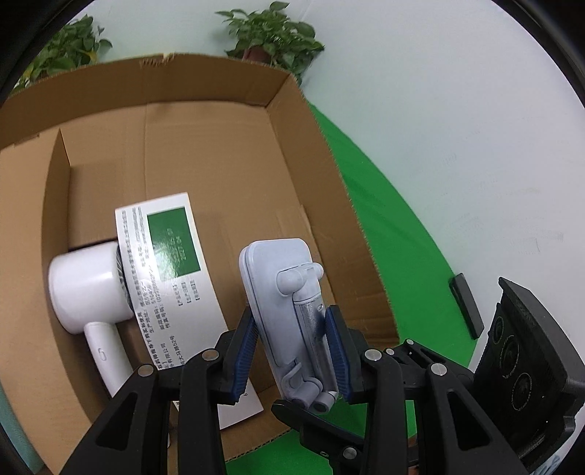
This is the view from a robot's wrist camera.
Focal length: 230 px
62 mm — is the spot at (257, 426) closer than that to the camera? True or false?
False
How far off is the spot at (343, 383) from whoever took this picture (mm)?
75 mm
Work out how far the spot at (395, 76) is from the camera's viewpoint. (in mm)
457 mm
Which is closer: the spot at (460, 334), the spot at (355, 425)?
The spot at (355, 425)
